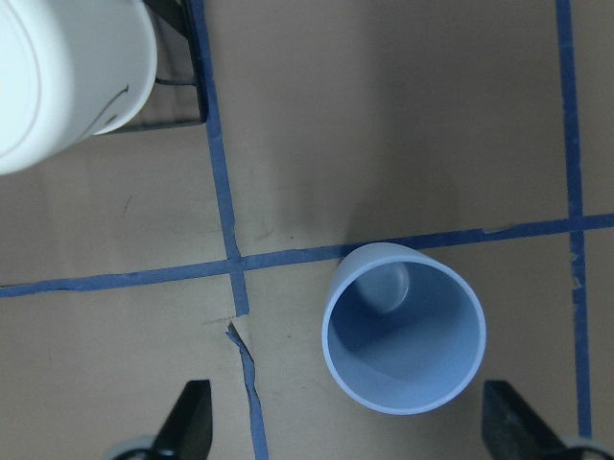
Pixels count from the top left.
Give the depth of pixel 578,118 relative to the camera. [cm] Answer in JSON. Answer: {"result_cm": 27.5}
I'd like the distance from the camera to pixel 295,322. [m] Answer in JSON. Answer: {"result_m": 0.295}
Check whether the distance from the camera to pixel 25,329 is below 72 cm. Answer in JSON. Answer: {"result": true}
